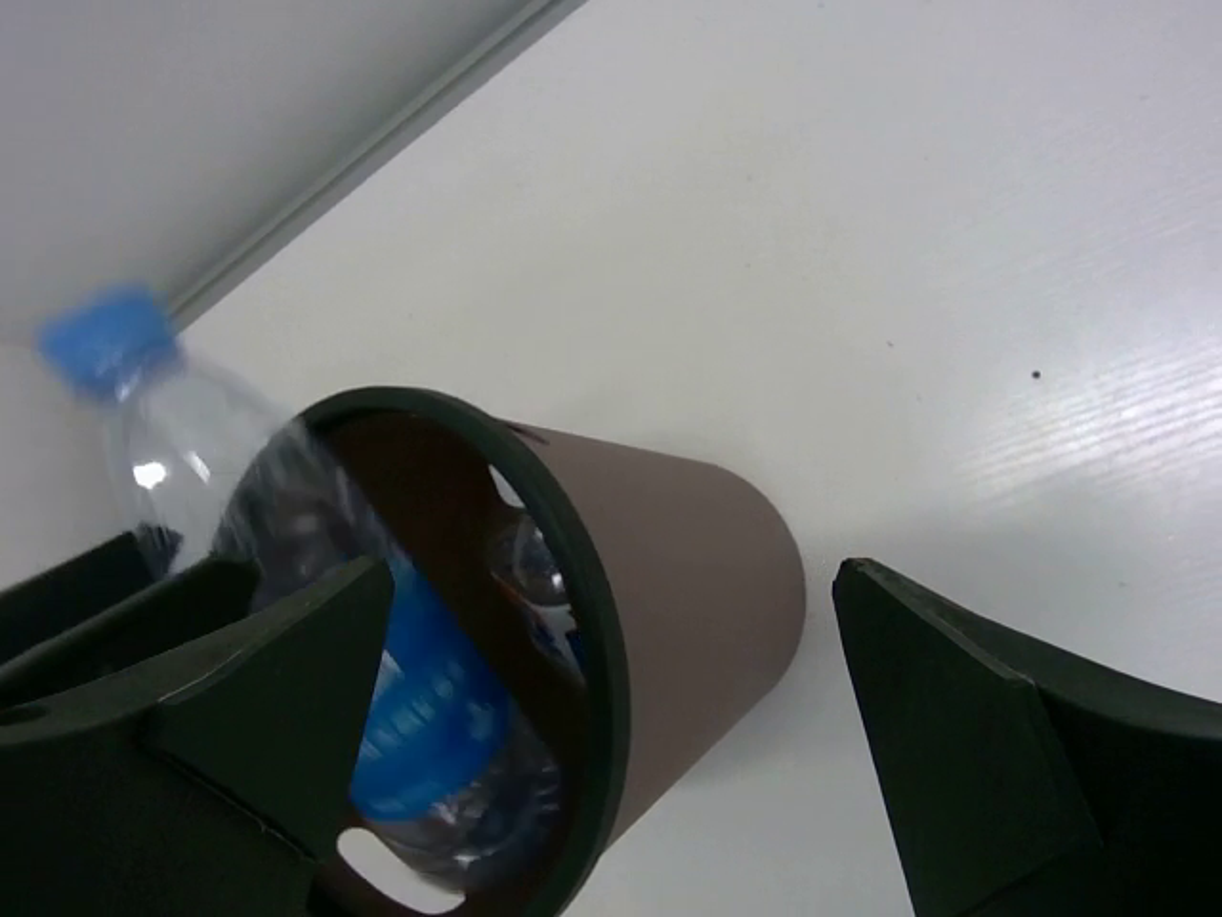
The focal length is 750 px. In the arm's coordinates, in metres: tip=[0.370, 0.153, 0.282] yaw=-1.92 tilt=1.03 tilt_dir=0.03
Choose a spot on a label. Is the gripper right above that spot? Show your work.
Label: at (440, 711)
Where the gripper would land: (909, 538)
Gap right in the picture ≈ -0.094 m
Gap up in the picture ≈ -0.048 m
Picture right, in the arm's axes = (cos(yaw), sin(yaw)) = (cos(-1.92), sin(-1.92)) = (-0.342, -0.940)
Picture up, in the arm's axes = (-sin(yaw), cos(yaw)) = (0.940, -0.342)
Move = gap right · picture right + gap up · picture up = -0.094 · (-0.342, -0.940) + (-0.048) · (0.940, -0.342) = (-0.013, 0.105) m
Target = tip + move = (0.370, 0.153) + (-0.013, 0.105) = (0.357, 0.258) m
Length of the move = √((-0.013)² + 0.105²) = 0.106 m
Lined up (within 0.02 m)? 0.106 ≥ 0.02, so no
